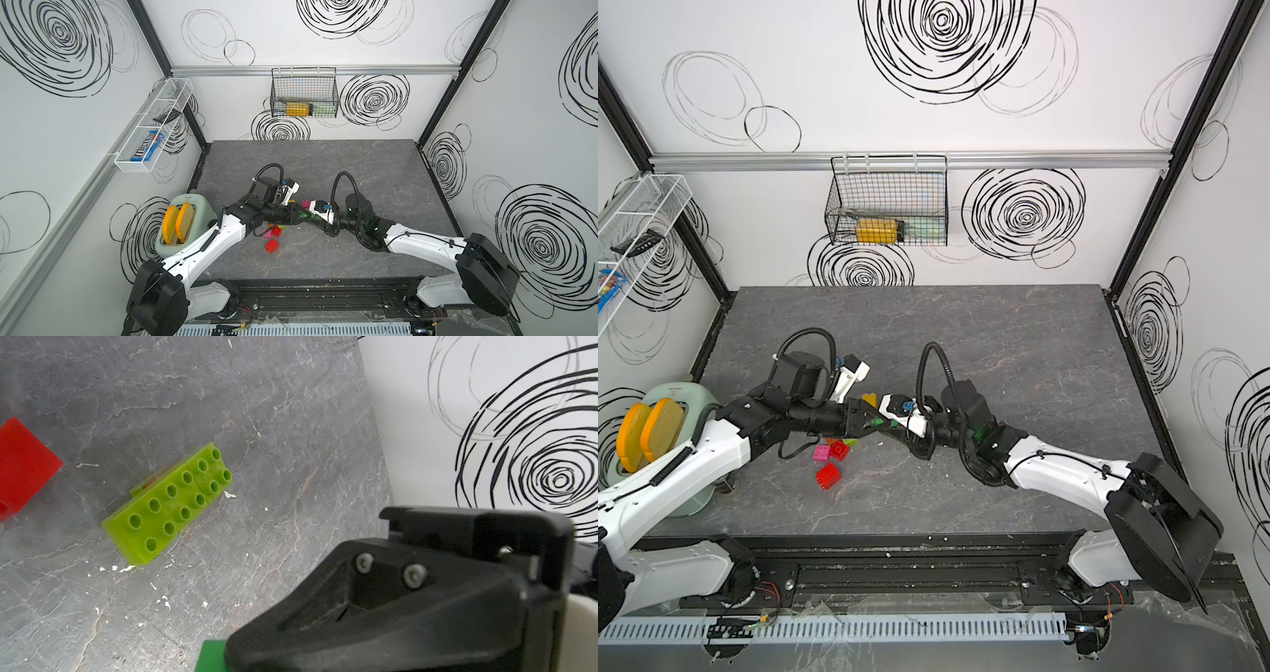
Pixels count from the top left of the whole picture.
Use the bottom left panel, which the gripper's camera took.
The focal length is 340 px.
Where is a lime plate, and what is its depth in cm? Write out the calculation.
Pixel: (167, 502)
Edges: (149, 481), (190, 523)
Apparent size = √((190 − 149)² + (523 − 481)²) = 59 px
Physical size ≈ 3.5 cm
Distance = focal length × physical size ÷ apparent size = 340 × 3.5 ÷ 59 = 20.2 cm
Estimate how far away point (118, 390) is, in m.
0.259
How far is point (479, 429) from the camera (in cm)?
57.7
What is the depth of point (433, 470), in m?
0.641
